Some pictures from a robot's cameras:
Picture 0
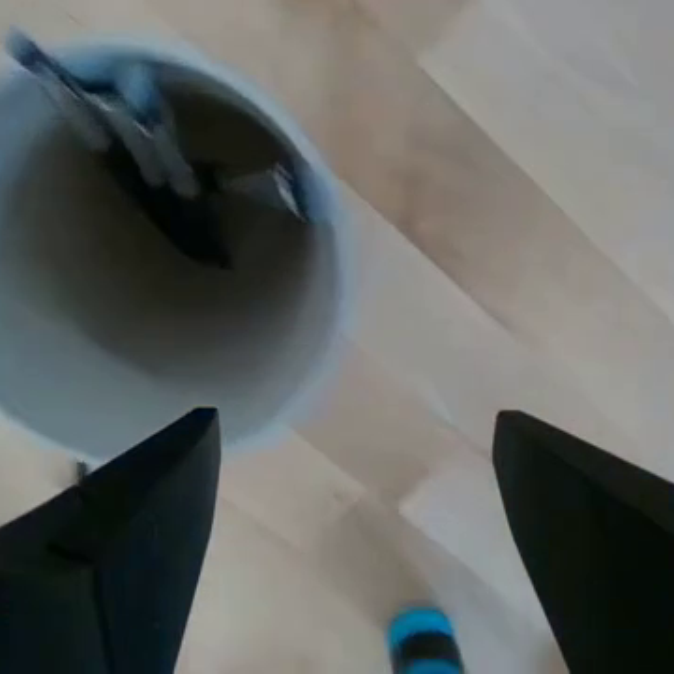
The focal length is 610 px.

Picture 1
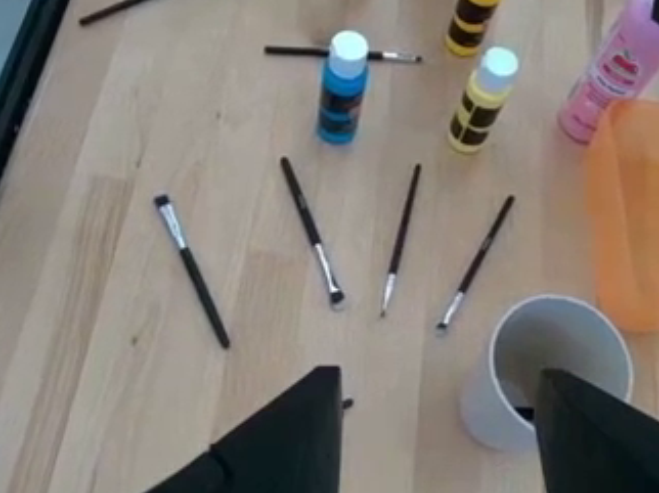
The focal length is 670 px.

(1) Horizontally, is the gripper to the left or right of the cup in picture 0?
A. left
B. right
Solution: B. right
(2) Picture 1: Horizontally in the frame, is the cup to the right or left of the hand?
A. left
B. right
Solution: B. right
